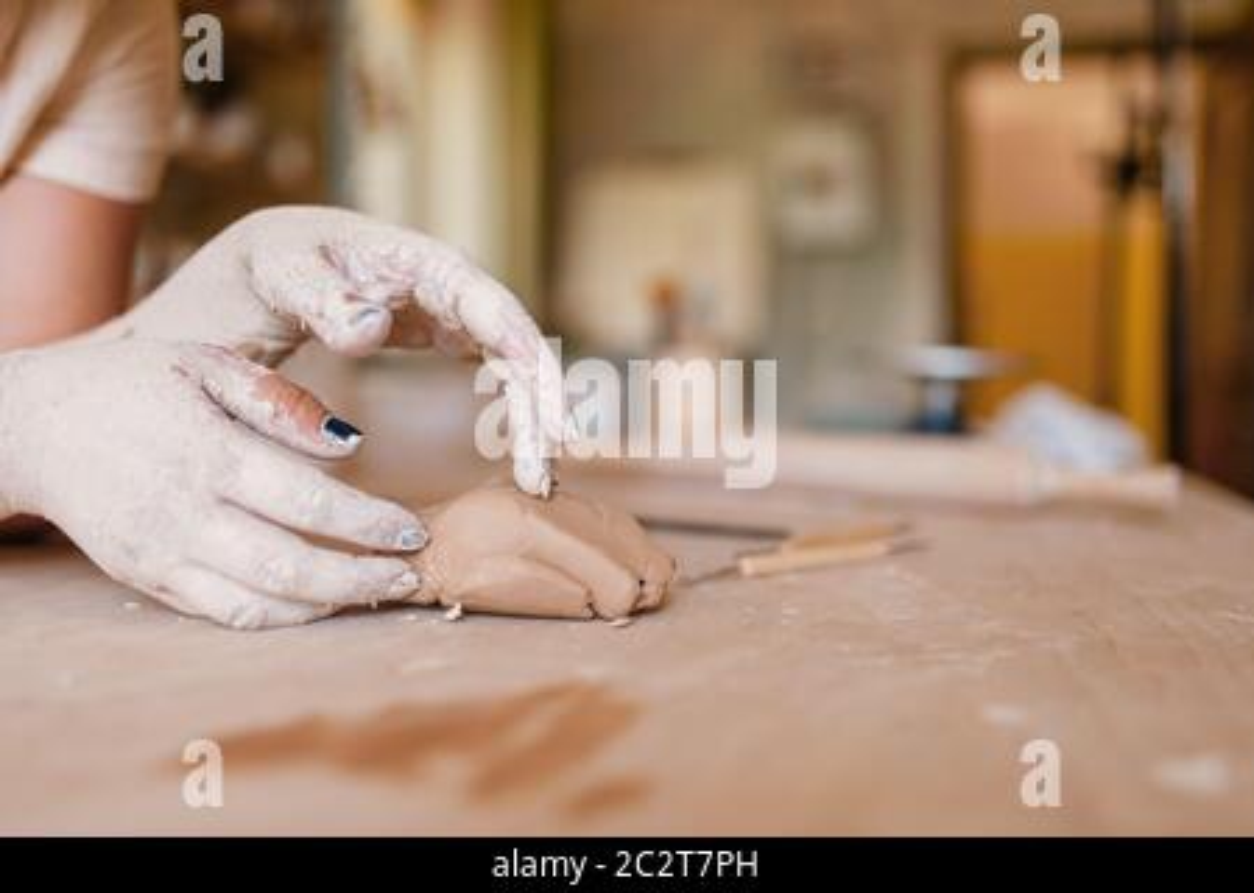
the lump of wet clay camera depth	79.4 cm
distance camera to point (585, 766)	61.4 cm
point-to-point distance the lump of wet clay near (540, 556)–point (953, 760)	22.7 cm
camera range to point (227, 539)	75.7 cm
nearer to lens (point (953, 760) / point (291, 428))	Point (953, 760)
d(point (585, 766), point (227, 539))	21.0 cm
